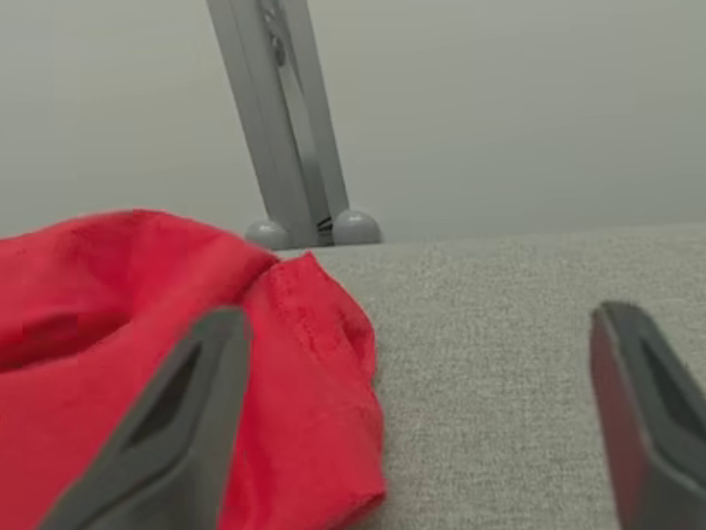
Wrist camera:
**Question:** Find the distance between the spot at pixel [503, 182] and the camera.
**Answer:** 67.3 centimetres

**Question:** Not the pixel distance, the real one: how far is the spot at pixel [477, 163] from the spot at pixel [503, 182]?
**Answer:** 2.6 centimetres

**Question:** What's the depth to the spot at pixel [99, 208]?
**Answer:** 75.5 centimetres

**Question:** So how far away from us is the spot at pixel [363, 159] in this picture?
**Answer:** 69.2 centimetres

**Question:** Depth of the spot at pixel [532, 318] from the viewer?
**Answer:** 32.4 centimetres

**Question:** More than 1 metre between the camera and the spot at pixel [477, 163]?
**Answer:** nope

